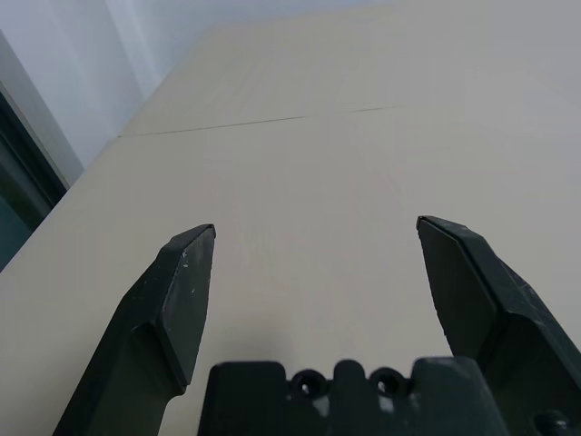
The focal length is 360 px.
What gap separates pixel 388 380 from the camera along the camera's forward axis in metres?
0.064

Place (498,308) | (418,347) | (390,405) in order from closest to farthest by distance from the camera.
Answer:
1. (390,405)
2. (498,308)
3. (418,347)

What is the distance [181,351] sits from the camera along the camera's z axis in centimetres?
8.8

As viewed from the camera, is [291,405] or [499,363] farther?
[499,363]

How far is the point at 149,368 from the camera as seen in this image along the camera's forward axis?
81 mm

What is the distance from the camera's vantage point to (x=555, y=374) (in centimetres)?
6.7

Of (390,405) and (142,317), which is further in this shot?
(142,317)

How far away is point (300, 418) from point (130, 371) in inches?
1.56

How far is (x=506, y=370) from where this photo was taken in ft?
0.263

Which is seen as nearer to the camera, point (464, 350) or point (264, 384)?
point (264, 384)

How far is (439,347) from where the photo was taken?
200mm

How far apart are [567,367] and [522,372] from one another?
1.2 centimetres

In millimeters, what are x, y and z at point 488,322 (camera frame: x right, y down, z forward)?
(45, 23, 81)

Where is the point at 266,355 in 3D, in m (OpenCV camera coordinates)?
(-0.016, 0.081, 0.214)

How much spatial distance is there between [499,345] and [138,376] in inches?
3.20

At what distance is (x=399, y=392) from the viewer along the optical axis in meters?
0.060

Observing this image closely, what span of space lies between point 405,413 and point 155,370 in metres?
0.057

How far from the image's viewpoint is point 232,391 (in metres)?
0.061

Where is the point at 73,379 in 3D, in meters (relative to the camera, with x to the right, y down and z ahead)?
(-0.136, 0.099, 0.219)

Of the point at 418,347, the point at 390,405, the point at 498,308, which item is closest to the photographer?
the point at 390,405

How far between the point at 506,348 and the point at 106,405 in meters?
0.084

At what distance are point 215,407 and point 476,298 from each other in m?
0.065

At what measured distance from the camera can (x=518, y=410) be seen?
0.075 m
